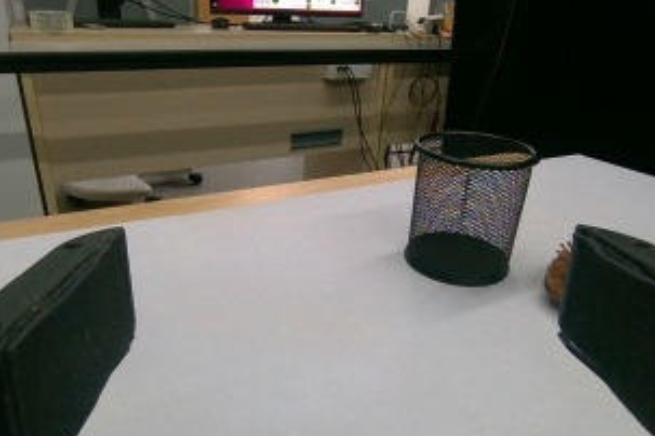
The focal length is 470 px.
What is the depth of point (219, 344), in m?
0.284
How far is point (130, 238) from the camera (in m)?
0.412
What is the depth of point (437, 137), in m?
0.381
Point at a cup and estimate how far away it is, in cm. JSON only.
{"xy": [468, 208], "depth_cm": 32.9}
